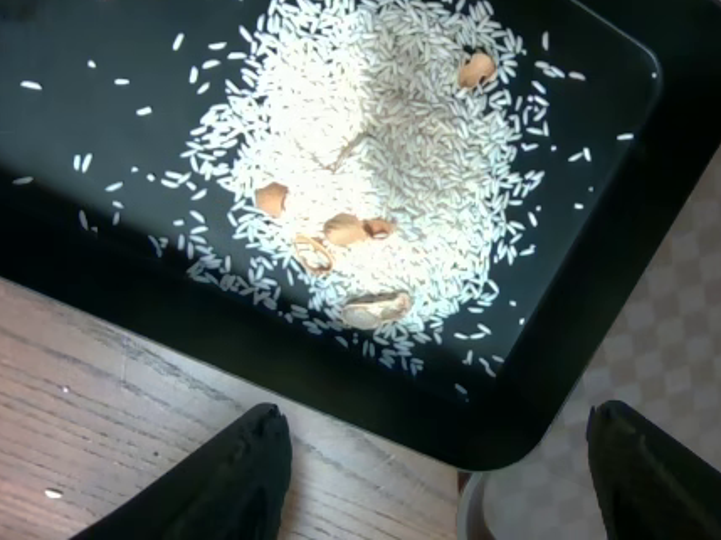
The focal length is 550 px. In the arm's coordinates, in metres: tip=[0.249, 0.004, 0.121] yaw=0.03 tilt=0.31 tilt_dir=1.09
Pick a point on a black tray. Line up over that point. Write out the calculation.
Black tray: at (2, 21)
Spot straight below the gripper: (383, 265)
Error right in the image ≈ -0.130 m
Error up in the image ≈ 0.089 m
Image right, in the arm's axes = (cos(yaw), sin(yaw)) = (cos(0.03), sin(0.03)) = (1.000, 0.030)
Image up, in the arm's axes = (-sin(yaw), cos(yaw)) = (-0.030, 1.000)
Move = error right * image right + error up * image up = -0.130 * (1.000, 0.030) + 0.089 * (-0.030, 1.000) = (-0.133, 0.085) m
Target = tip + move = (0.249, 0.004) + (-0.133, 0.085) = (0.116, 0.089) m
Length of the move = sqrt((-0.133)^2 + 0.085^2) = 0.158 m
Lined up already (within 0.02 m)? 0.158 >= 0.02, so no
